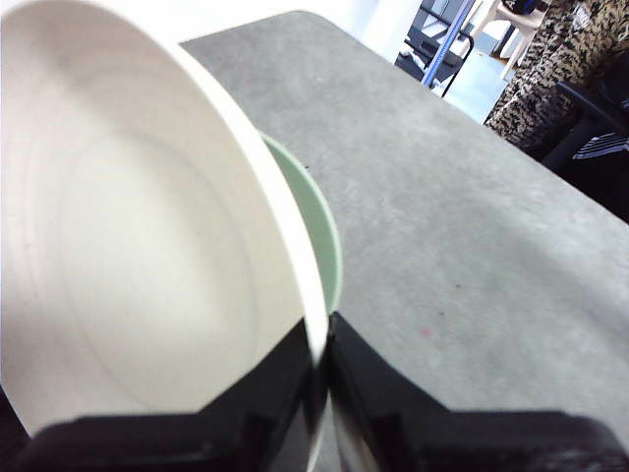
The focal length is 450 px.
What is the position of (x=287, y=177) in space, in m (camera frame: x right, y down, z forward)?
(-0.024, -0.041, 0.309)

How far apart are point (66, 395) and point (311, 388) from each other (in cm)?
14.6

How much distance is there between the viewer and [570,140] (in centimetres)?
130.9

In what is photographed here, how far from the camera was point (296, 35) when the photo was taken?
2.644ft

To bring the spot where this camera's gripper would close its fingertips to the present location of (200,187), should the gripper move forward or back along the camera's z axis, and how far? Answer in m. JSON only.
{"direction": "forward", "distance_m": 0.030}

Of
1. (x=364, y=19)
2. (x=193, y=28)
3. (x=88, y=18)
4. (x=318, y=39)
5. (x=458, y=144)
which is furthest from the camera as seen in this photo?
(x=364, y=19)

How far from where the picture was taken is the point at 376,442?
0.07m

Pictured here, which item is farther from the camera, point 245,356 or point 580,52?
point 580,52

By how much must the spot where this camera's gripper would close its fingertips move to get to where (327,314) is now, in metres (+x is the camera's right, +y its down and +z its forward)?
(0.001, -0.007, 0.005)

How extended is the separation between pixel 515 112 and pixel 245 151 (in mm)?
1579

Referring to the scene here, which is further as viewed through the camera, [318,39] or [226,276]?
[318,39]

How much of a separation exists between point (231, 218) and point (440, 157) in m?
0.60

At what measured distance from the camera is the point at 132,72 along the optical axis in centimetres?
14.3

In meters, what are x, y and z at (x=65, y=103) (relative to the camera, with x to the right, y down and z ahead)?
(-0.095, -0.049, 0.166)

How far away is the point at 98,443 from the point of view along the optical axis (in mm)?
53

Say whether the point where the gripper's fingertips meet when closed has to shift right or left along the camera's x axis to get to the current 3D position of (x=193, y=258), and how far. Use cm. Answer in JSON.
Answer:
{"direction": "left", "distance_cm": 4.8}

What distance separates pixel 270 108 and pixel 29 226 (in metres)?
0.49

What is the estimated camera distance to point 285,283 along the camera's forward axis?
142mm

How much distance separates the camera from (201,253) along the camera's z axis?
16.1 centimetres

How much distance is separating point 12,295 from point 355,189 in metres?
0.45

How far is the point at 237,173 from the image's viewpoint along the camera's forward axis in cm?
13.8

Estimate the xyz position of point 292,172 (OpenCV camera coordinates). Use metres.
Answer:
(-0.020, -0.044, 0.304)

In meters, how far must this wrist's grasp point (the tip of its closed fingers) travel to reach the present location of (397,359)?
0.35

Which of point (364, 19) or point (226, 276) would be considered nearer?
point (226, 276)

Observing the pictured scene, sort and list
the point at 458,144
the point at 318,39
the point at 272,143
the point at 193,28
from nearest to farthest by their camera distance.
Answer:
1. the point at 272,143
2. the point at 193,28
3. the point at 458,144
4. the point at 318,39

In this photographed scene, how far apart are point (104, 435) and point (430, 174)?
65.3 centimetres

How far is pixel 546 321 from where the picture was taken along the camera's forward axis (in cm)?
55.0
